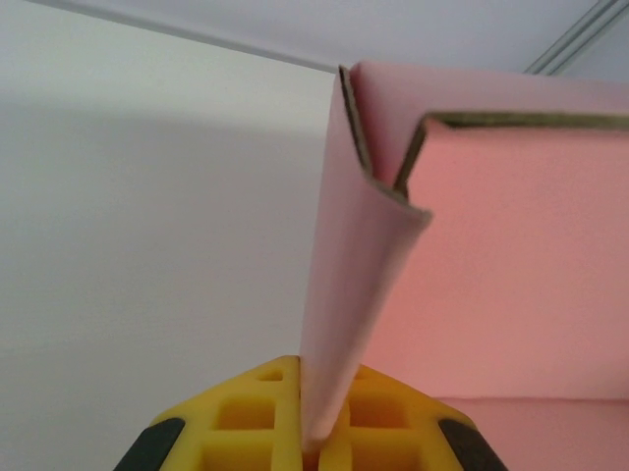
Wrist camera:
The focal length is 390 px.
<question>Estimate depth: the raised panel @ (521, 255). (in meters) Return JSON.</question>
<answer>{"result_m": 0.137}</answer>
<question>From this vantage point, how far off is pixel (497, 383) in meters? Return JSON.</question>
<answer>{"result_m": 0.158}</answer>
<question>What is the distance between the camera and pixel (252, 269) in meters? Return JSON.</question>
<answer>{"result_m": 0.314}</answer>
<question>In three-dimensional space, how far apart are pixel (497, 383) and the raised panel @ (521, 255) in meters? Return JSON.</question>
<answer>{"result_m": 0.058}</answer>
